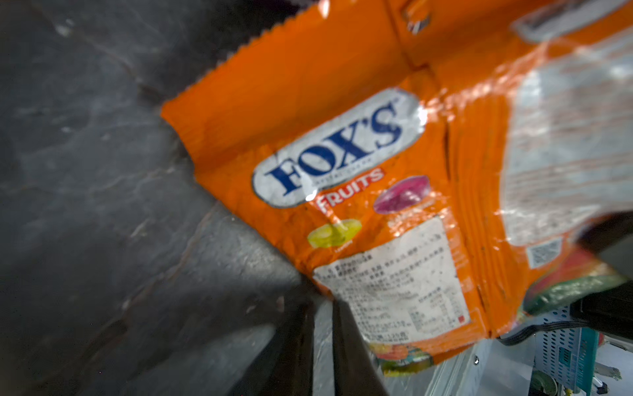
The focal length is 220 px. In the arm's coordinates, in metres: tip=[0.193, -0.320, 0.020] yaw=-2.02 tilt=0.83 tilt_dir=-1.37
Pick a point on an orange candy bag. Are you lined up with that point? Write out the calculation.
Orange candy bag: at (366, 135)
Spot straight below the gripper: (310, 311)
Offset right in the picture ≈ -0.019 m, after correcting for the viewing angle (in raw pixels, the point is right of the landing spot)
Offset up in the picture ≈ 0.063 m
Picture right, in the arm's axes = (cos(yaw), sin(yaw)) = (cos(-2.02), sin(-2.02)) = (-0.434, -0.901)
Picture up, in the arm's axes = (-sin(yaw), cos(yaw)) = (0.901, -0.434)
Move = offset right × picture right + offset up × picture up = -0.019 × (-0.434, -0.901) + 0.063 × (0.901, -0.434) = (0.065, -0.010) m
Target = tip + move = (0.193, -0.320) + (0.065, -0.010) = (0.258, -0.330) m
Length of the move = √(0.065² + (-0.010)²) = 0.066 m
Lined up (within 0.02 m)? 0.066 ≥ 0.02, so no
